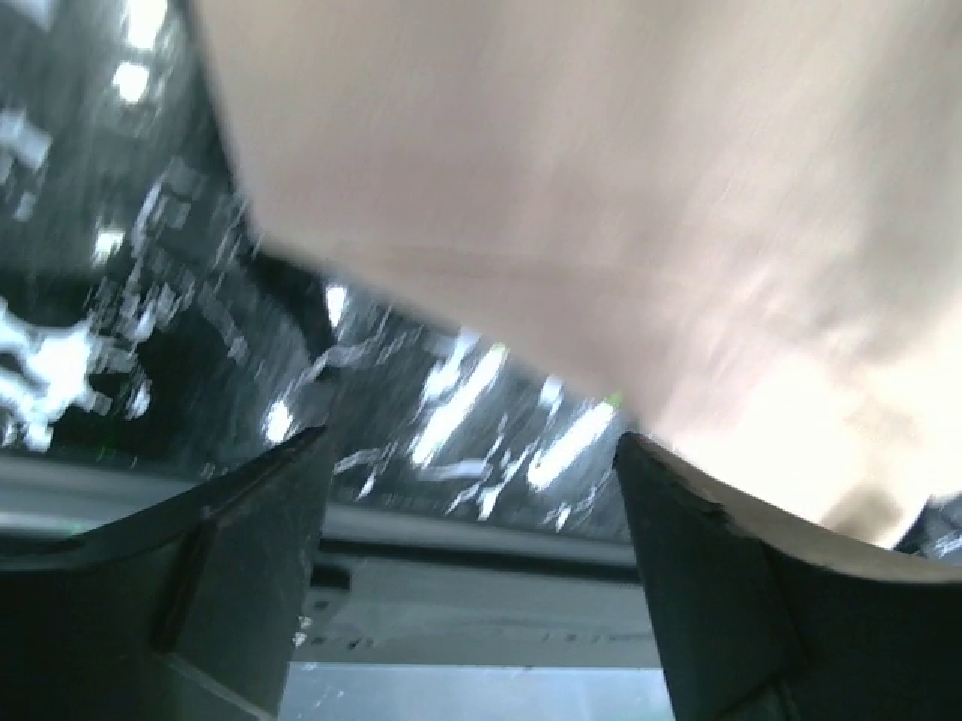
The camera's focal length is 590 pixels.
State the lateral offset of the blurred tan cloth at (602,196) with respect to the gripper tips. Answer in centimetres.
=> 2.6 centimetres right
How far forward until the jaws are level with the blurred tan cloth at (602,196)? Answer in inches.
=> 0.9 inches
